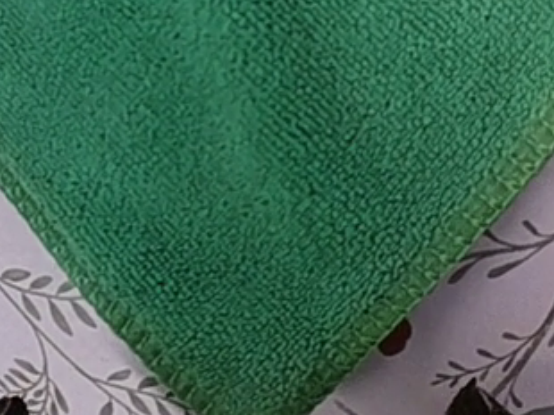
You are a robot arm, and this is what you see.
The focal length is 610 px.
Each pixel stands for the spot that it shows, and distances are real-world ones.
Operator: Can you estimate how far the spot at (453, 238) is from the spot at (370, 213)?
Robot: 0.013 meters
Operator: does the spot at (549, 25) sit closer to the lens than the spot at (183, 380) does
1) No
2) Yes
Robot: 2
Operator: What's the range from the camera to the spot at (338, 211)?
1) 0.285 meters
2) 0.195 meters
3) 0.134 meters
4) 0.092 meters
Robot: 4
Operator: How far from the camera would you say the spot at (206, 52) is?
1) 0.029 meters
2) 0.051 meters
3) 0.016 meters
4) 0.092 meters
Robot: 4
Operator: Camera distance of the spot at (370, 213)?
1) 0.091 meters
2) 0.060 meters
Robot: 1
Operator: What is the depth value of the spot at (453, 238)?
1) 0.185 meters
2) 0.383 meters
3) 0.794 meters
4) 0.089 meters
Robot: 4
Operator: Camera distance of the spot at (188, 267)?
1) 0.049 meters
2) 0.403 meters
3) 0.099 meters
4) 0.200 meters
Robot: 3
Operator: Report the point-to-point distance between the spot at (549, 25) and the spot at (338, 211).
1) 0.061 meters
2) 0.042 meters
Robot: 2
